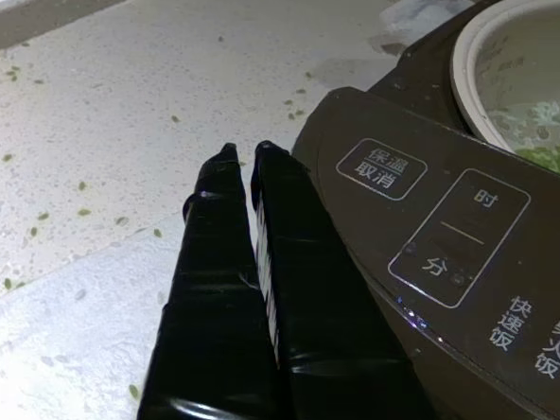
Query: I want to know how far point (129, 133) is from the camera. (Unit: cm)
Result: 41.8 cm
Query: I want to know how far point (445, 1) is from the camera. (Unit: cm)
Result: 55.3 cm
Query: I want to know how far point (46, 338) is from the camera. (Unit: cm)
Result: 30.4 cm
